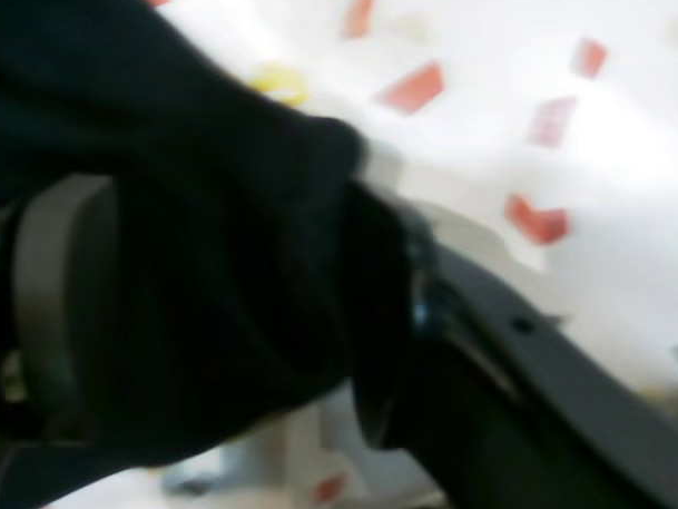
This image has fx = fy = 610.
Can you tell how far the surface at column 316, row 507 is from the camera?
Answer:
It's about 147 mm away.
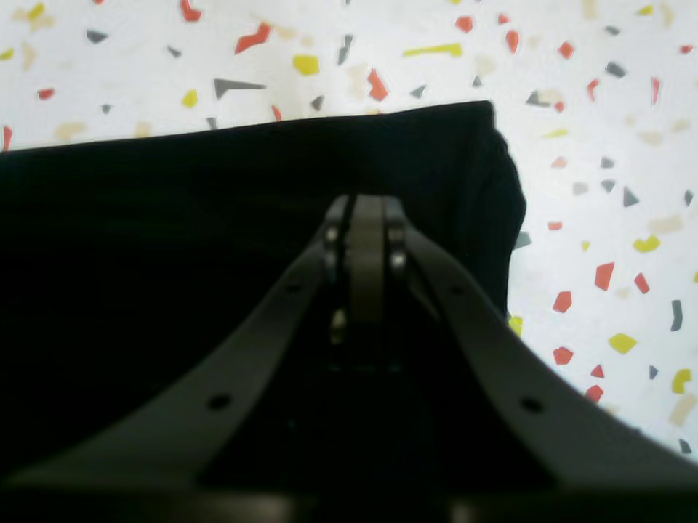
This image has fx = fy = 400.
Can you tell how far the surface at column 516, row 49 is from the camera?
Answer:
It's about 188 mm away.
